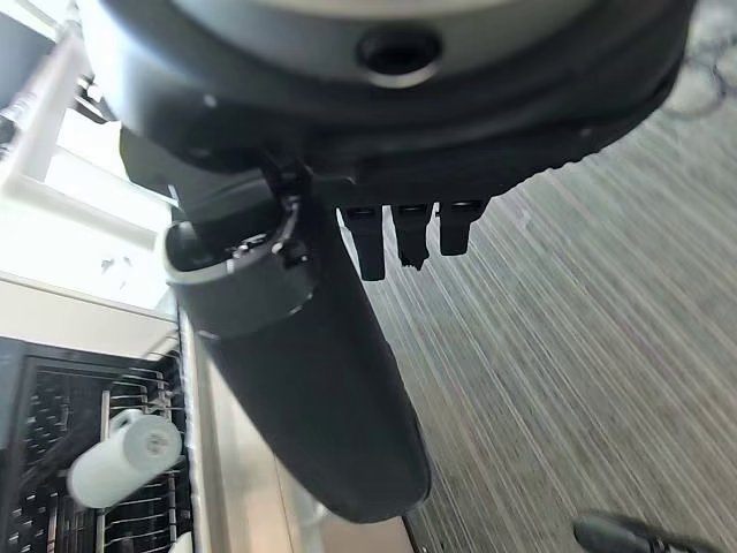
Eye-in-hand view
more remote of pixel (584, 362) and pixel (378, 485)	pixel (584, 362)
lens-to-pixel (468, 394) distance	696 mm
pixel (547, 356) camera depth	641 mm
